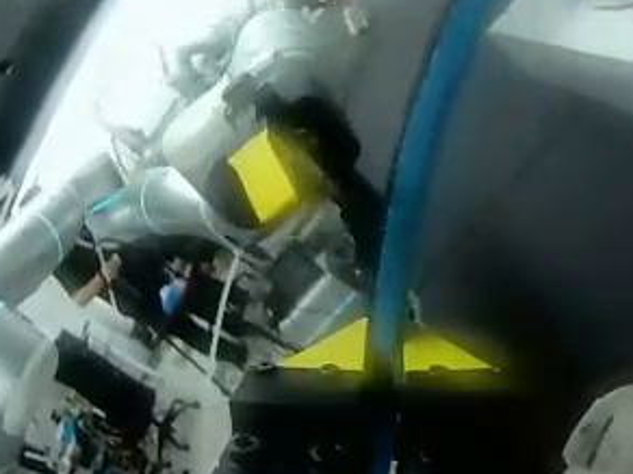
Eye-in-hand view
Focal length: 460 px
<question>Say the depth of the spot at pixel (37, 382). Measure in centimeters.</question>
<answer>40.9</answer>
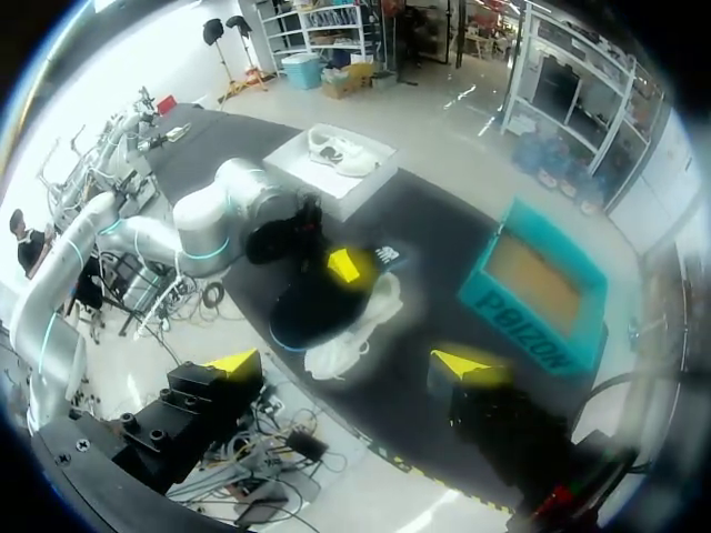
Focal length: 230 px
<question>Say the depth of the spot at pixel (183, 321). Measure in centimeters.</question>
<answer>143.7</answer>
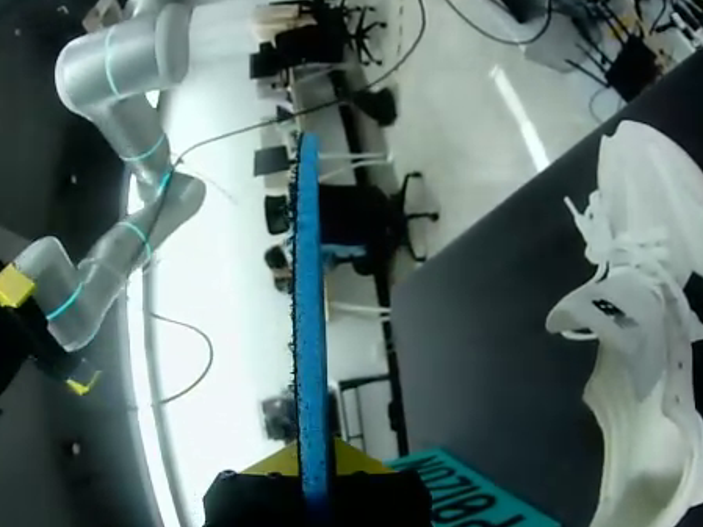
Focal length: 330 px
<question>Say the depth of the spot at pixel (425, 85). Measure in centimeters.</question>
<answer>200.8</answer>
